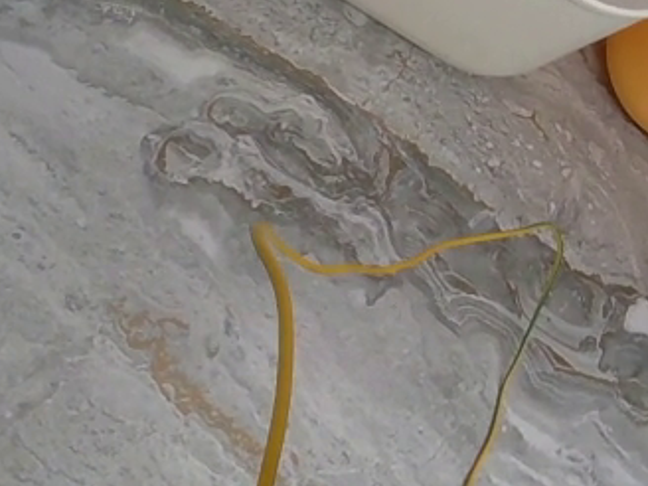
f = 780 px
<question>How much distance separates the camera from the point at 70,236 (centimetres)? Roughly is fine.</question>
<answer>Measured from the camera, the point at 70,236 is 24 centimetres away.</answer>
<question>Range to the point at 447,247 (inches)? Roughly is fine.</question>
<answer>From the viewpoint of this photo, the point at 447,247 is 12 inches away.</answer>
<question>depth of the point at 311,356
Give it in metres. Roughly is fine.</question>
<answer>The point at 311,356 lies at roughly 0.27 metres from the camera.</answer>
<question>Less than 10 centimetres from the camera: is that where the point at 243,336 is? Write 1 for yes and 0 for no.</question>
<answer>0</answer>
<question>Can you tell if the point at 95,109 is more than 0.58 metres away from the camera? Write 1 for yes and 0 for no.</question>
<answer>0</answer>
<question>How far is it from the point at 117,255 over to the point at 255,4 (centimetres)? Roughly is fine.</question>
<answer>The direct distance between the point at 117,255 and the point at 255,4 works out to 11 centimetres.</answer>
